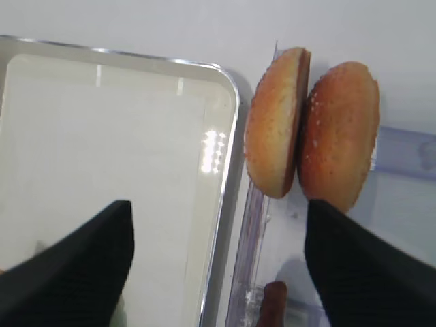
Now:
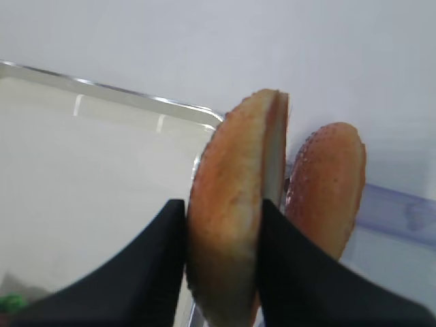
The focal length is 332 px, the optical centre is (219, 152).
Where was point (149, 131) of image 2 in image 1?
[167, 94]
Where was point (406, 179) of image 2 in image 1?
[419, 119]
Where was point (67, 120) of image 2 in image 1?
[89, 90]
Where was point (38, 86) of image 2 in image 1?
[59, 60]
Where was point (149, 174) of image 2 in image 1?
[170, 135]
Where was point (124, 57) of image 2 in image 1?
[137, 24]
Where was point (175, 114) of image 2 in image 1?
[190, 75]
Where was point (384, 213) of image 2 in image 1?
[399, 154]
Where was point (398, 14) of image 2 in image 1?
out of view
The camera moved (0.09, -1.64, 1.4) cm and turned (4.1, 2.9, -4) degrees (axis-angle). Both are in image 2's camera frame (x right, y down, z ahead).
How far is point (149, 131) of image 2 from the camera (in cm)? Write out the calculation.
In image 1: (167, 94)
Lens distortion: small
Corrected for the turn = (167, 94) rotated by (-4.1, -2.9, 4) degrees = (154, 114)
Shift in y = 114 - 131 = -17 px
Pixels from centre = 114 - 152 = -38 px
Depth = (focal length × move down - pixels from centre × move ahead) / shift = (332 × (-1.64) - (-38) × 1.4) / (-17) = (-544.48 - (-53.2)) / (-17) = -491.28 / (-17) = 28.9 cm
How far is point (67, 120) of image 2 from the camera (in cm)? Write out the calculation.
In image 1: (89, 90)
Lens distortion: small
Corrected for the turn = (89, 90) rotated by (-4.1, -2.9, 4) degrees = (75, 104)
Shift in y = 104 - 120 = -16 px
Pixels from centre = 104 - 152 = -48 px
Depth = (focal length × move down - pixels from centre × move ahead) / shift = (332 × (-1.64) - (-48) × 1.4) / (-16) = (-544.48 - (-67.2)) / (-16) = -477.28 / (-16) = 29.8 cm
